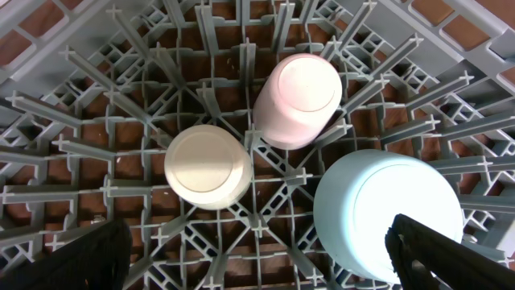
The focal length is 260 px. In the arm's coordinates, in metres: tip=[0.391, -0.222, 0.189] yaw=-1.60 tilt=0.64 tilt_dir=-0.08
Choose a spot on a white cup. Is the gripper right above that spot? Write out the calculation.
White cup: pixel (208, 166)
Spot straight below the gripper: (249, 214)
Gap right in the picture ≈ -0.031 m
Gap up in the picture ≈ 0.038 m
Picture right, in the arm's axes = (cos(yaw), sin(yaw)) = (cos(-1.60), sin(-1.60)) = (-0.029, -1.000)
Picture up, in the arm's axes = (-sin(yaw), cos(yaw)) = (1.000, -0.029)
Move = gap right · picture right + gap up · picture up = -0.031 · (-0.029, -1.000) + 0.038 · (1.000, -0.029) = (0.039, 0.030) m
Target = tip + move = (0.391, -0.222) + (0.039, 0.030) = (0.430, -0.192) m
Distance to move = √(0.039² + 0.030²) = 0.049 m
Lined up (within 0.02 m)? 0.049 ≥ 0.02, so no
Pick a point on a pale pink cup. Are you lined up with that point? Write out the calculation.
Pale pink cup: pixel (299, 97)
Spot straight below the gripper: (249, 214)
Gap right in the picture ≈ 0.036 m
Gap up in the picture ≈ 0.091 m
Picture right, in the arm's axes = (cos(yaw), sin(yaw)) = (cos(-1.60), sin(-1.60)) = (-0.029, -1.000)
Picture up, in the arm's axes = (-sin(yaw), cos(yaw)) = (1.000, -0.029)
Move = gap right · picture right + gap up · picture up = 0.036 · (-0.029, -1.000) + 0.091 · (1.000, -0.029) = (0.090, -0.039) m
Target = tip + move = (0.391, -0.222) + (0.090, -0.039) = (0.481, -0.261) m
Distance to move = √(0.090² + (-0.039)²) = 0.098 m
Lined up (within 0.02 m)? 0.098 ≥ 0.02, so no
